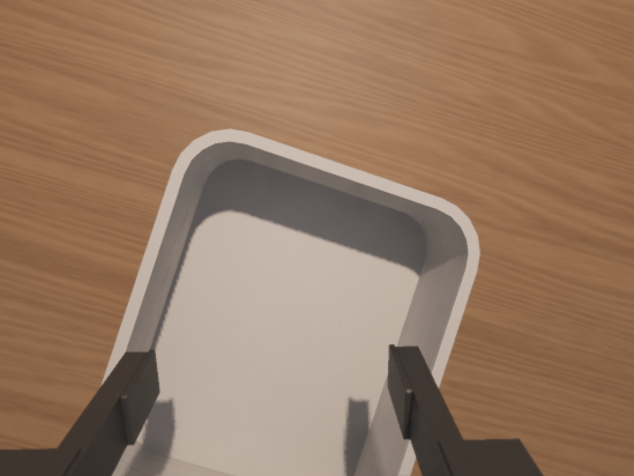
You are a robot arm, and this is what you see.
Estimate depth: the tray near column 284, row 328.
It's 19.4cm away.
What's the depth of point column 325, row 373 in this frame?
Approximately 19.6cm.
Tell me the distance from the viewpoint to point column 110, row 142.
Its depth is about 18.7cm.
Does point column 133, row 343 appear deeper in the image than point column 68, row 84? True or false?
False.
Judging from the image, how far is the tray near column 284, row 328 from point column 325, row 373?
Close to 2.6cm.
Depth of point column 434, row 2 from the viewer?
I'd estimate 19.8cm.
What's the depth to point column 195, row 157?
Maybe 14.9cm.
